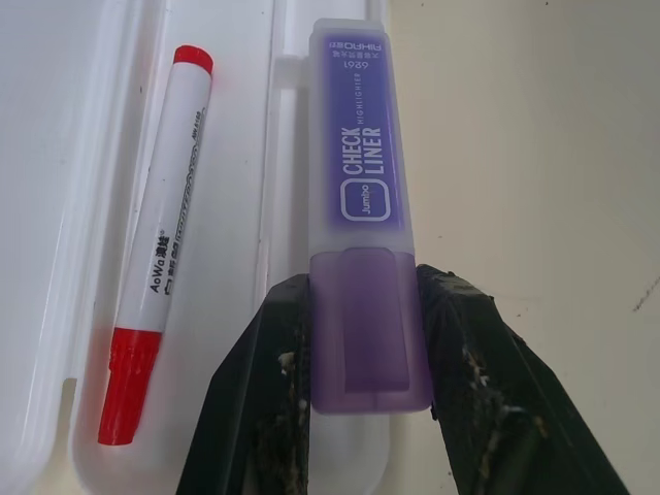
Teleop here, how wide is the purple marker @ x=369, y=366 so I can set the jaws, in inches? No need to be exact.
It's about 1 inch across.

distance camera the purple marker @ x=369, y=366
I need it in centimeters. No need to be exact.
The purple marker @ x=369, y=366 sits about 8 centimeters away.

